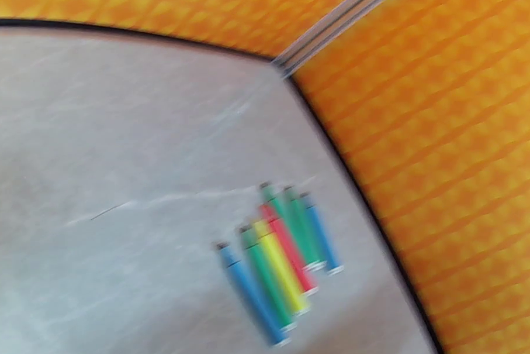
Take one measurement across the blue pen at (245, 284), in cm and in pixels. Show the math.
True size ≈ 12.2 cm
Opposite edges: (219, 243), (283, 344)
Apparent size = sqrt((283 - 219)^2 + (344 - 243)^2) = 120 px
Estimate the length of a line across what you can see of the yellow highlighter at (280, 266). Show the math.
True size ≈ 11.6 cm
Opposite edges: (258, 220), (302, 312)
Apparent size = sqrt((302 - 258)^2 + (312 - 220)^2) = 102 px
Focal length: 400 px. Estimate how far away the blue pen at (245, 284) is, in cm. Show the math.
Distance from the camera = focal length * true size / apparent size = 400 * 12.2 / 120 = 40.7 cm
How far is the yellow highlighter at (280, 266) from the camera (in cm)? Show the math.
Distance from the camera = focal length * true size / apparent size = 400 * 11.6 / 102 = 45.5 cm
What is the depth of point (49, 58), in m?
0.353
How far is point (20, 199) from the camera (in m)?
0.273
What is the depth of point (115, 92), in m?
0.403
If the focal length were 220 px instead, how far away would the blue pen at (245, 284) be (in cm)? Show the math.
Distance from the camera = focal length * true size / apparent size = 220 * 12.2 / 120 = 22.4 cm
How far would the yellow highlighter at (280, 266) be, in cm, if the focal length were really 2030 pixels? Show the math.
Distance from the camera = focal length * true size / apparent size = 2030 * 11.6 / 102 = 230.9 cm
